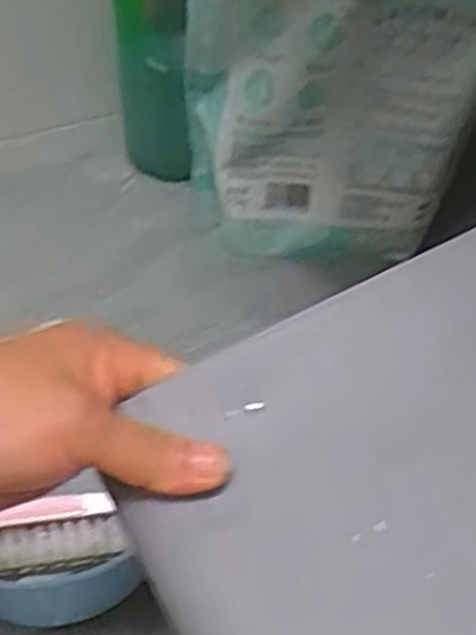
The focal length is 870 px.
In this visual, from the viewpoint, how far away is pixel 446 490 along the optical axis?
0.293m

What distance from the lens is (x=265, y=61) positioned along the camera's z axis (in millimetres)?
627

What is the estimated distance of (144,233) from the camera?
2.389 feet

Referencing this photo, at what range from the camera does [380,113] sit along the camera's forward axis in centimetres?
65.3

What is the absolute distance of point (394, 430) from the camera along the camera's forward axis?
0.292 m

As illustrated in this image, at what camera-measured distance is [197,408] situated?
0.295 meters

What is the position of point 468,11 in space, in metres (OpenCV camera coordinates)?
(0.151, -0.197, 0.618)

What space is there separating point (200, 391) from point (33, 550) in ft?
0.795

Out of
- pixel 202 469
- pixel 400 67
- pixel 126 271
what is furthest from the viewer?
pixel 126 271

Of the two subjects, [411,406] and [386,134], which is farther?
[386,134]

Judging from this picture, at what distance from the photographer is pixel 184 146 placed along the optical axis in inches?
28.24

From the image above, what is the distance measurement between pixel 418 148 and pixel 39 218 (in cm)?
30.4

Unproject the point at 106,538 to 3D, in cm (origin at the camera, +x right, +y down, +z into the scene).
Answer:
(-7.7, 12.8, 48.9)

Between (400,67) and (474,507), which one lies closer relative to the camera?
(474,507)

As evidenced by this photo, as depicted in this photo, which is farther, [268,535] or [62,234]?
[62,234]

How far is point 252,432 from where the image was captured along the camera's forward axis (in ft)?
0.965

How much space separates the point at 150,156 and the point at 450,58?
25.1cm

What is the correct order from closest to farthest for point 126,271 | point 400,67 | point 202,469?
1. point 202,469
2. point 400,67
3. point 126,271

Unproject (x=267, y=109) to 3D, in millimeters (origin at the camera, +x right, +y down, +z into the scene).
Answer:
(21, -142, 646)

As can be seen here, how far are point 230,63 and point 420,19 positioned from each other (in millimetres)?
129

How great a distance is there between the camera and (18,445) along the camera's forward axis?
0.854 feet

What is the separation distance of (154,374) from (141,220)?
0.449m

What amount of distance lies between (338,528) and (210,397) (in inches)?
2.47
